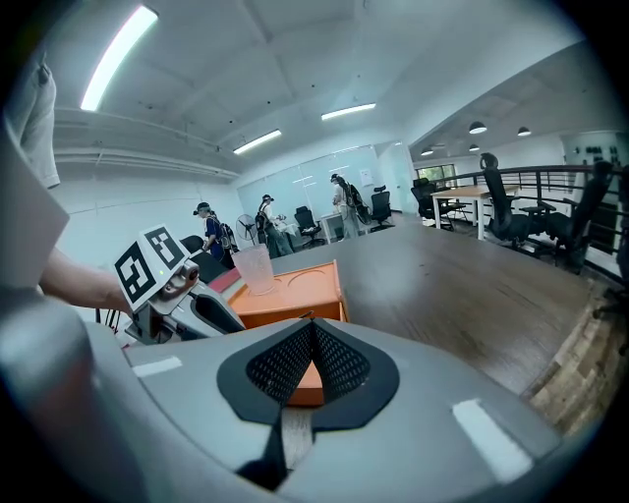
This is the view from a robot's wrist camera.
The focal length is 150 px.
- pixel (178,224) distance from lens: 2.56 meters
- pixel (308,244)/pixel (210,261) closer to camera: pixel (210,261)
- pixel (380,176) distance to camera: 3.71 meters
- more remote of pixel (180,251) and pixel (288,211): pixel (288,211)
